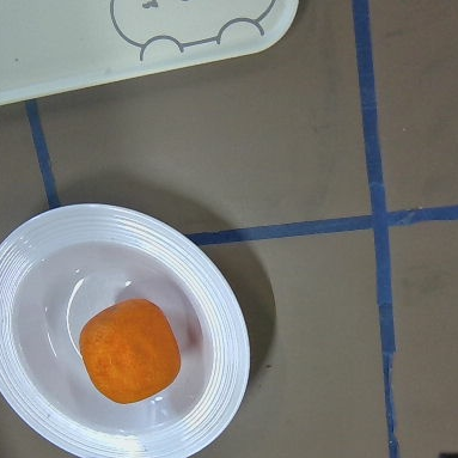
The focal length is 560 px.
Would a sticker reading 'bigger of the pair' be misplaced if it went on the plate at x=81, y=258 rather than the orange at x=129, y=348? No
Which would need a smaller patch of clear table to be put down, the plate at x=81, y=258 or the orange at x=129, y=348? The orange
